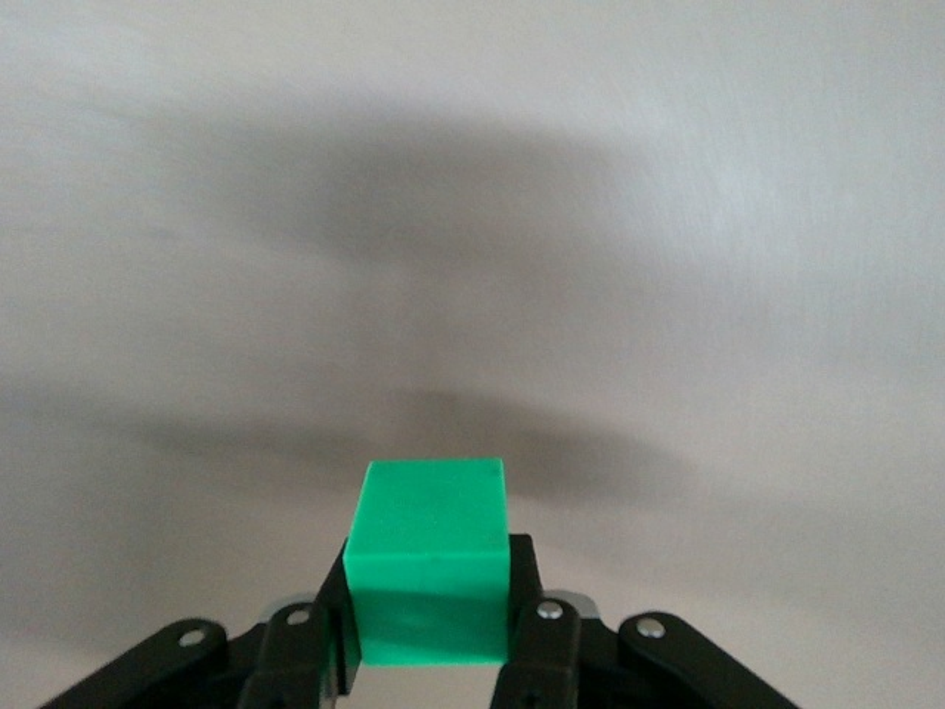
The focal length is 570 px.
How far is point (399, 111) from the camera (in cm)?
17.0
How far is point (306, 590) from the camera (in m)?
0.227
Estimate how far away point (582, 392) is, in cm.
18.9
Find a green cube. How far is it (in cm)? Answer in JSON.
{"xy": [430, 579], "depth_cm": 12.3}
